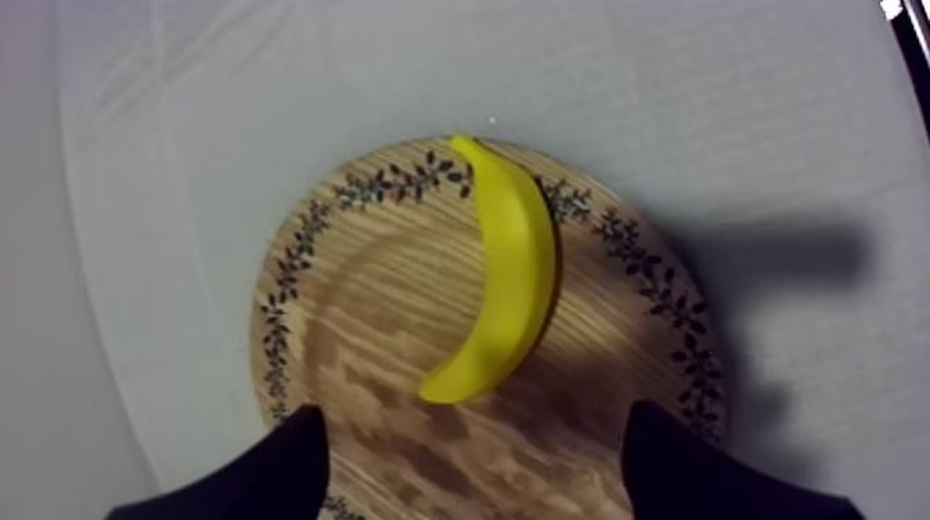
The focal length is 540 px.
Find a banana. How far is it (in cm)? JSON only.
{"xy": [518, 235], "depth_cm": 25.9}
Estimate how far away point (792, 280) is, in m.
0.242
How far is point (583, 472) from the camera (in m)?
0.291
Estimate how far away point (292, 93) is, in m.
0.337
